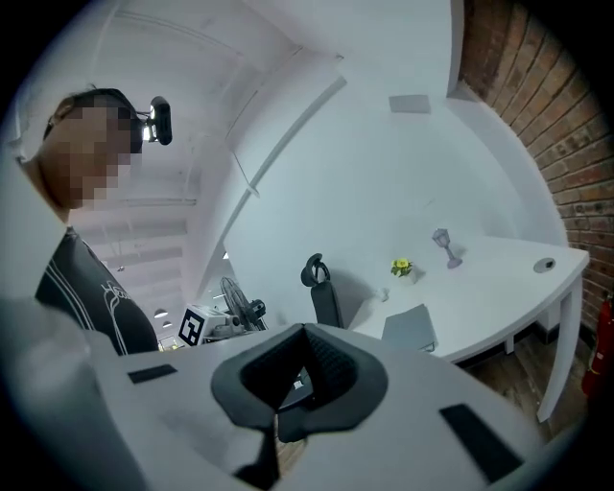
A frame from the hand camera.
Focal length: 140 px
1. camera to pixel <404, 190> longer than camera to pixel <206, 126>? Return JSON.
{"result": false}
2. Find the distance between pixel <187, 188> and the camera. Measure in meters. Return JSON.
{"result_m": 1.86}
3. What's the as-the-crow-flies distance from pixel <185, 235> to pixel <351, 182> (meters)? Return JSON.
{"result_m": 3.84}
4. Pixel <351, 182> vs pixel <200, 252>: is the first one farther from the camera? Return JSON.
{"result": false}
5. Depth to pixel <185, 235>, please. Measure in meters. Return JSON.
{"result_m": 2.91}
6. Checking: how far is pixel <317, 274> from my camera right now (meters)? Return JSON.
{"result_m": 0.86}
